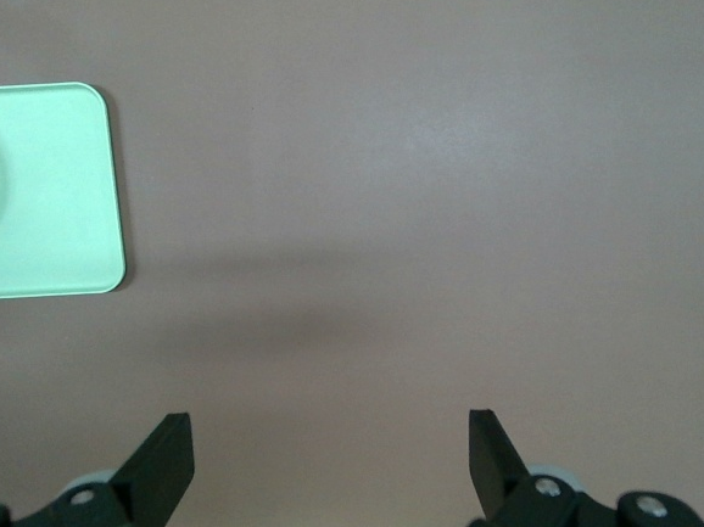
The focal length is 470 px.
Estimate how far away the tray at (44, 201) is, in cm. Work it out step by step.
Actual span ~ 26.6 cm
Edges: (36, 85), (47, 294)
Span in the image = sqrt((47 - 36)**2 + (294 - 85)**2) = 209 px
Distance = focal length * actual span / span in the image = 470 * 26.6 / 209 = 59.8 cm
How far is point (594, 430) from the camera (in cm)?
63.5
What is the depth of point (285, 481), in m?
0.648
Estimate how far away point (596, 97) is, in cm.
57.9
